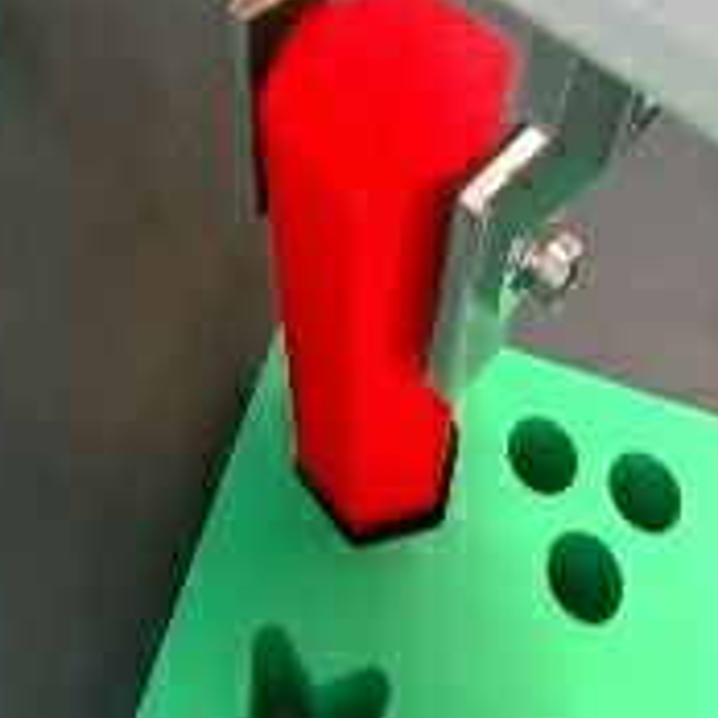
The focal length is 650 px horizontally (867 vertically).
Operator: What distance is the spot at (687, 521) from the camera at in cm? Leave out the unit.
Robot: 19.9
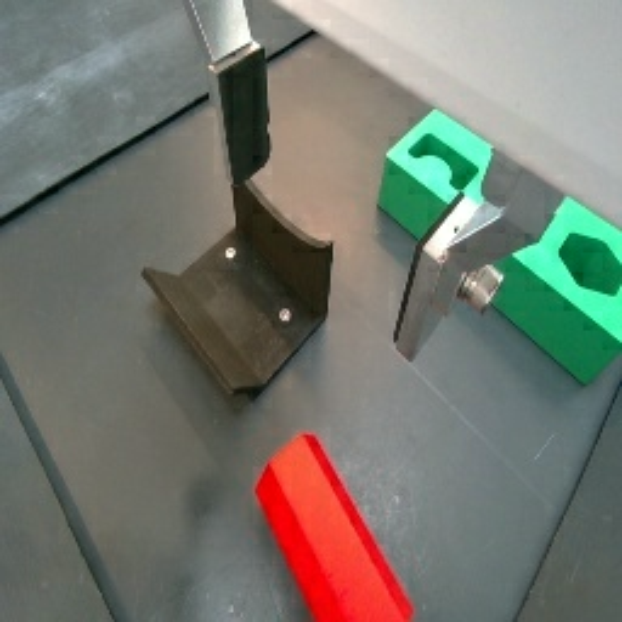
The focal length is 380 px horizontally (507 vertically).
Operator: What distance is the spot at (297, 533) from the camera at in cm? Leave out the unit.
Robot: 22.5
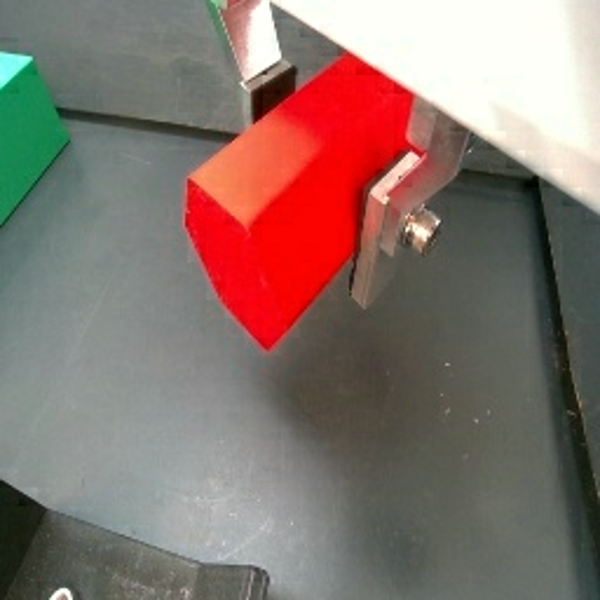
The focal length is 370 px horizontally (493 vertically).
Operator: What distance is the spot at (289, 458) from the camera at in cm? Leave out the unit.
Robot: 16.6
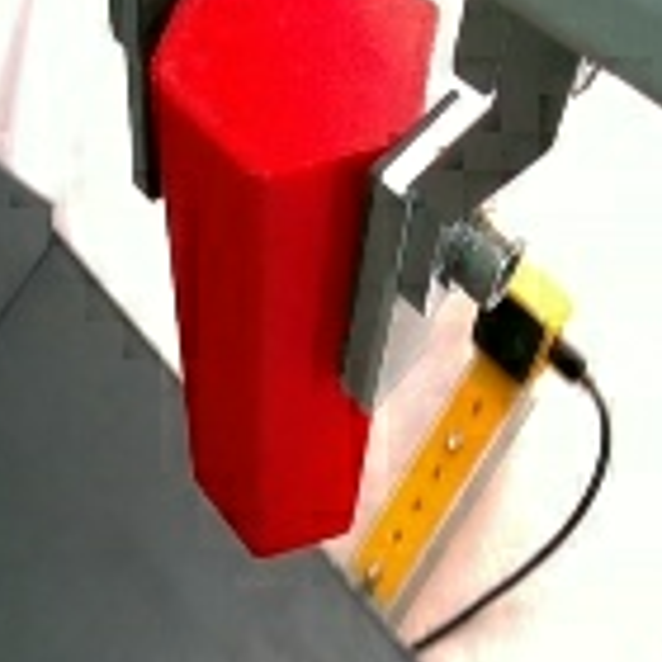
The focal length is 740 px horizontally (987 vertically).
Operator: What distance is the spot at (101, 357) from the camera at in cm? Leave out the unit.
Robot: 48.9
